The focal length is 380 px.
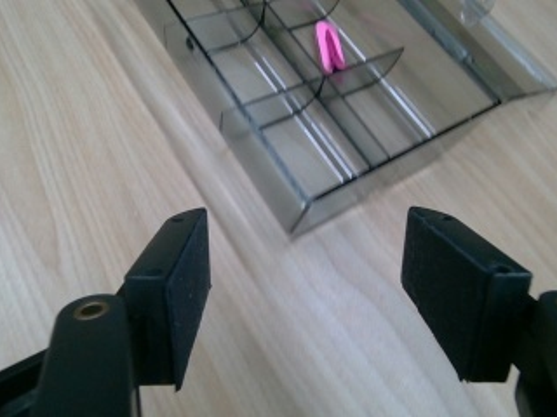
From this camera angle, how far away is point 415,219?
95mm

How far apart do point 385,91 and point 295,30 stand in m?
0.07

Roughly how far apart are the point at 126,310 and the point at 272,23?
0.691ft

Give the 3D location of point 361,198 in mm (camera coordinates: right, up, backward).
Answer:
(44, 5, -201)

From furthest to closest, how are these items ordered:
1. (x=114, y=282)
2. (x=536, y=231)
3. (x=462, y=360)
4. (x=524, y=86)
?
(x=524, y=86) > (x=536, y=231) > (x=114, y=282) > (x=462, y=360)

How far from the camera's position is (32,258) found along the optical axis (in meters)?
0.15

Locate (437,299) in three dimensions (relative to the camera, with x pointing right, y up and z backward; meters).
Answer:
(0.036, -0.021, -0.086)

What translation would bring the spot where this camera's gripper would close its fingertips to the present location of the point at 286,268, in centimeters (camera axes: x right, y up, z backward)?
(-0.4, -2.2, -6.5)

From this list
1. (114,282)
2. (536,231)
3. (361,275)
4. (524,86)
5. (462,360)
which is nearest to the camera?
(462,360)

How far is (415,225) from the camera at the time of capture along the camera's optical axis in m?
0.10

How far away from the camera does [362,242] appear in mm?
192

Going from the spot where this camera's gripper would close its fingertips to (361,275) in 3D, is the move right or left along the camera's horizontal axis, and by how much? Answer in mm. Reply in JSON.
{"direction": "right", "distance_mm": 32}

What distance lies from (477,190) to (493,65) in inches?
4.63

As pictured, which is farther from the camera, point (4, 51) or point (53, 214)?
point (4, 51)

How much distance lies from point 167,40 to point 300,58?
0.08 m

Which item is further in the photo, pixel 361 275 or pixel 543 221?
pixel 543 221

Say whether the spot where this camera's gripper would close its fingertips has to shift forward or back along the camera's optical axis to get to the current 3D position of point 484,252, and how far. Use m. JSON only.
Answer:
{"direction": "back", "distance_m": 0.037}

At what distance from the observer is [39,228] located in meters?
0.16

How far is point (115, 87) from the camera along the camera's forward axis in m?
0.20

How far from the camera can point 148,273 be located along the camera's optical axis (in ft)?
0.22

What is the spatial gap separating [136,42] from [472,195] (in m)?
0.21

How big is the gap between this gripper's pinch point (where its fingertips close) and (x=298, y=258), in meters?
0.07

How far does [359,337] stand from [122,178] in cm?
13.3

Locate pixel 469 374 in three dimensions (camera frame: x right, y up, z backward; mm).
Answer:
(38, -33, -75)

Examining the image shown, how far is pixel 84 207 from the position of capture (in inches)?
6.66

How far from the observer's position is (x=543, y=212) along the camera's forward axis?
226 mm
